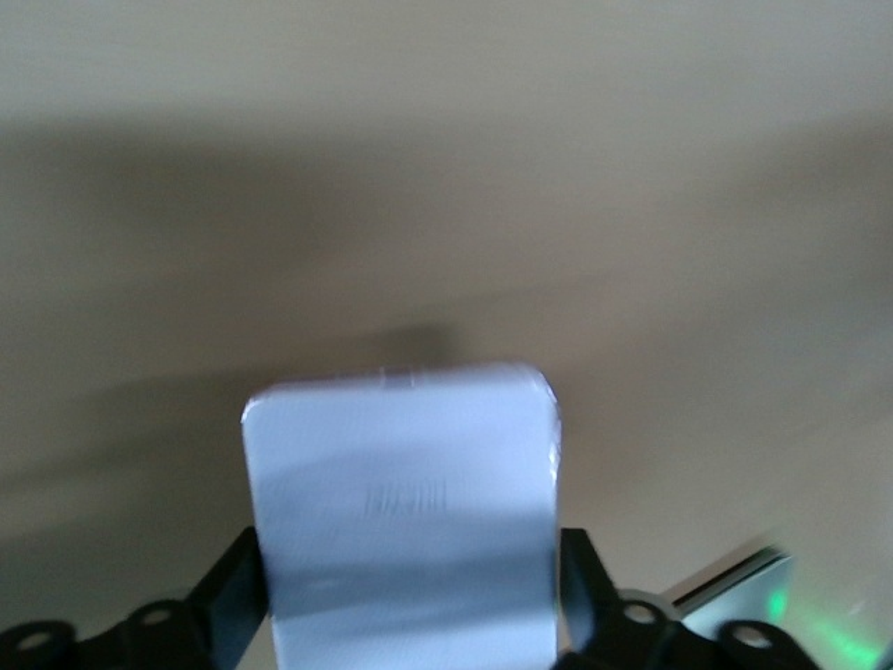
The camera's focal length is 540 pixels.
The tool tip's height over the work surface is 5.2 cm.
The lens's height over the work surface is 17.0 cm.
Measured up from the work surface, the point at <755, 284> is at 0.0 cm.
